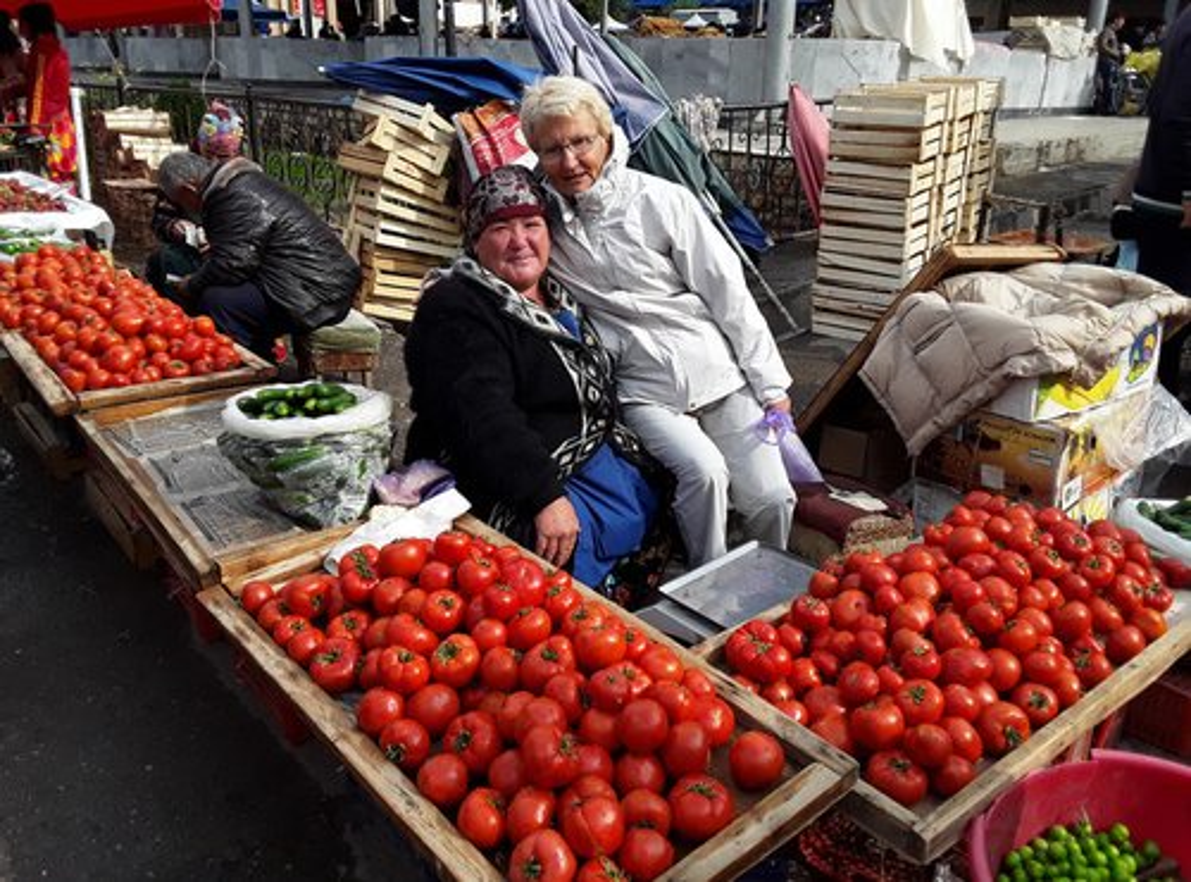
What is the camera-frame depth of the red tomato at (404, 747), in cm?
199.7
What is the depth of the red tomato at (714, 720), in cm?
199.1
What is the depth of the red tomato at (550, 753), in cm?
184.5
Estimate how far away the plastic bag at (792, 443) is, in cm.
383.0
